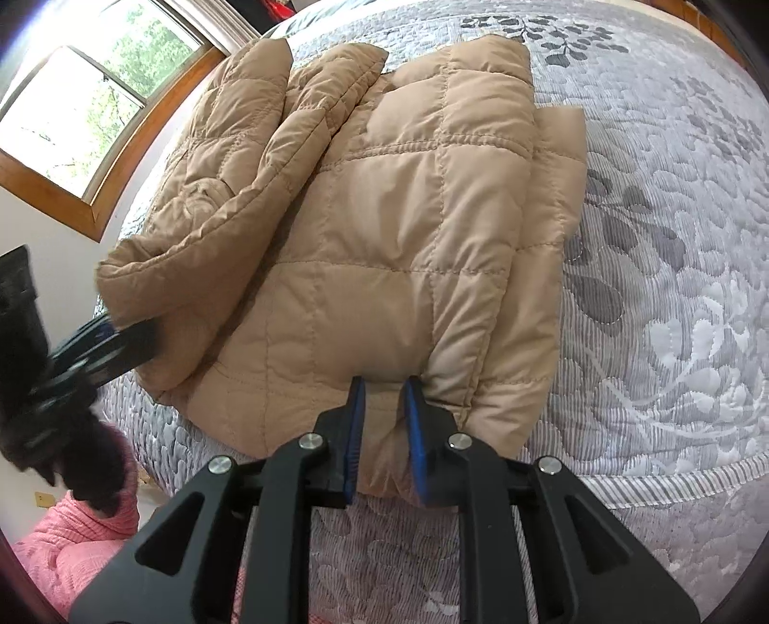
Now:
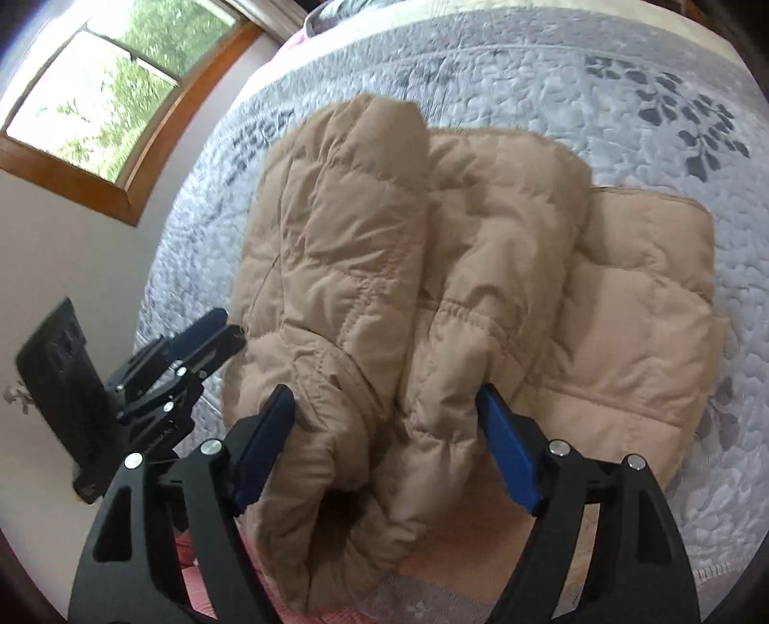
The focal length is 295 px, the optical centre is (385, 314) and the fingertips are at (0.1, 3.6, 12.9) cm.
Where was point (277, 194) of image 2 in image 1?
[193, 116]
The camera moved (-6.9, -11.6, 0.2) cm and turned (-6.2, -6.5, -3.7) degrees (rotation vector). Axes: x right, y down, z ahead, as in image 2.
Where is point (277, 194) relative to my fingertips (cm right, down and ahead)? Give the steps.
Match in image 1: (193, 116)
Lens distortion: too large to triangulate
Depth ≈ 16.6 cm
Right of the camera ≈ -6.9 cm
Down from the camera ≈ -7.6 cm
From the fingertips = (right, down, depth) - fingertips = (-6.9, -7.6, 16.6) - (0.1, 3.6, 12.9) = (-7.0, -11.2, 3.7) cm
Between the fingers? no
